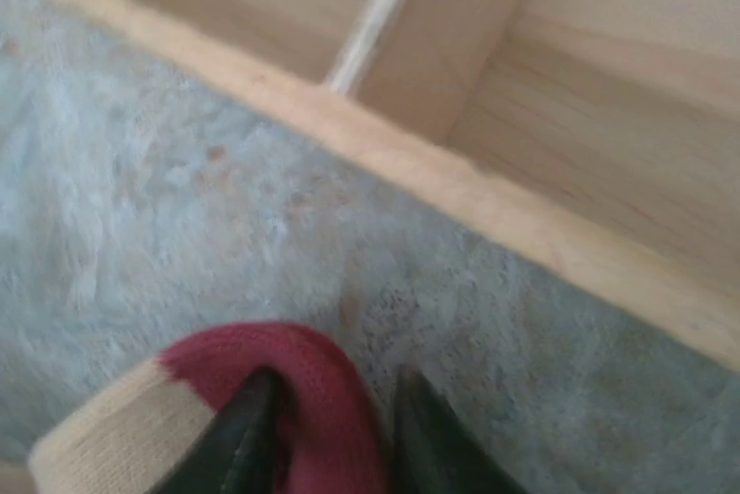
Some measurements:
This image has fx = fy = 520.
Query: teleop check: sideways distance from claw to the wooden tray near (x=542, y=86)? Answer in cm. Roughly is fine.
Result: 4 right
Query: What's the range from the camera to the wooden tray? Answer in cm. Roughly is fine.
Result: 9
